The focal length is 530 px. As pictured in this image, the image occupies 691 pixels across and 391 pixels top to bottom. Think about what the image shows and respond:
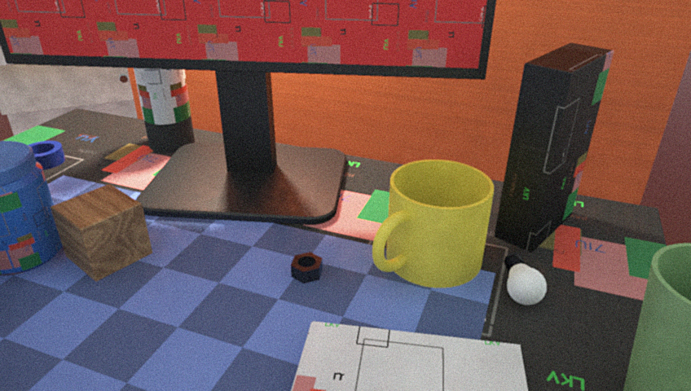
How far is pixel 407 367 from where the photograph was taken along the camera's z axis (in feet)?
1.23

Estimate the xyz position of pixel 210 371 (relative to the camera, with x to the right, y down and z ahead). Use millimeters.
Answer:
(-98, 127, 386)

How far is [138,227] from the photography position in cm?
48.6

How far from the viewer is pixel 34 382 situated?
377 mm

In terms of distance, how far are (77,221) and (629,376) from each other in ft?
1.44

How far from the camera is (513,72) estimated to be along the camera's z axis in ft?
2.31

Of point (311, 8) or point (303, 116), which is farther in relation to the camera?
point (303, 116)

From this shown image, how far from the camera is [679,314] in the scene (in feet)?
0.97

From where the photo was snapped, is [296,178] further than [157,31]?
Yes

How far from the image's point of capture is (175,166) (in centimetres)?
64.4

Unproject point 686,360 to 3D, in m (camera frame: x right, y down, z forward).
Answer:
(0.194, 0.094, 0.304)

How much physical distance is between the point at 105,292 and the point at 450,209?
30.2 cm

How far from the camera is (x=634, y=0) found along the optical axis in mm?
619

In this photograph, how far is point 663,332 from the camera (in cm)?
31.0

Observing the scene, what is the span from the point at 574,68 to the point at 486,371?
0.824 ft

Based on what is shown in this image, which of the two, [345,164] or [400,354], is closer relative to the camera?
[400,354]

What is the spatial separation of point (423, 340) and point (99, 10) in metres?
0.45
